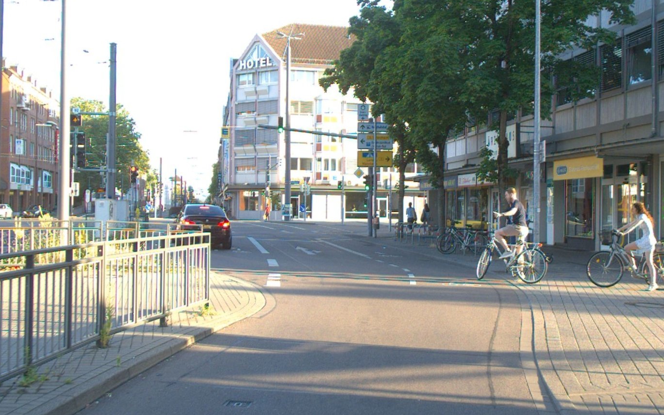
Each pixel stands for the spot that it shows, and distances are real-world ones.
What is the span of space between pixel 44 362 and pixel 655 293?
11.6 m

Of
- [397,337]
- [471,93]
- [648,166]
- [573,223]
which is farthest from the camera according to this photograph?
[573,223]

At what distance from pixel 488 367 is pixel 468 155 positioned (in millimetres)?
34158

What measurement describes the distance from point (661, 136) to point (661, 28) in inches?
197

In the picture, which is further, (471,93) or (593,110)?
(593,110)

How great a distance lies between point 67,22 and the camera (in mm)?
18378

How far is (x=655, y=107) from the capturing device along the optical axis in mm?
23353

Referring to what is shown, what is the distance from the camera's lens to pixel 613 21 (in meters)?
21.2

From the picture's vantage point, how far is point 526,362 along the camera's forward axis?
766 centimetres

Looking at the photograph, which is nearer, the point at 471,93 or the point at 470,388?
the point at 470,388

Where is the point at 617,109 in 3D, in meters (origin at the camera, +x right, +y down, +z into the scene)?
(9.46, -3.08, 25.78)

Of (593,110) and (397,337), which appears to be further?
(593,110)

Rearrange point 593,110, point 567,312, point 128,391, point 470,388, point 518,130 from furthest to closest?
point 518,130 → point 593,110 → point 567,312 → point 470,388 → point 128,391

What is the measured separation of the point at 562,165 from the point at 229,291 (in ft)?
54.6

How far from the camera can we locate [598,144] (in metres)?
23.2

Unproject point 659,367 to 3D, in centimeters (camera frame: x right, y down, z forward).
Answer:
(314, 147, 748)

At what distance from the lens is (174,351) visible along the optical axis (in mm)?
7512

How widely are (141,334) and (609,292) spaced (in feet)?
30.9

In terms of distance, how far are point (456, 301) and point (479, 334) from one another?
3.18 meters

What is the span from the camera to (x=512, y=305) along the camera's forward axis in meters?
12.0

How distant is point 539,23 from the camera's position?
19.8 meters

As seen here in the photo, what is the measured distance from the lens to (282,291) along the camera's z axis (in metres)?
13.3

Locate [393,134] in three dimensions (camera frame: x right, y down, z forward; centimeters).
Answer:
(296, -335, 3764)
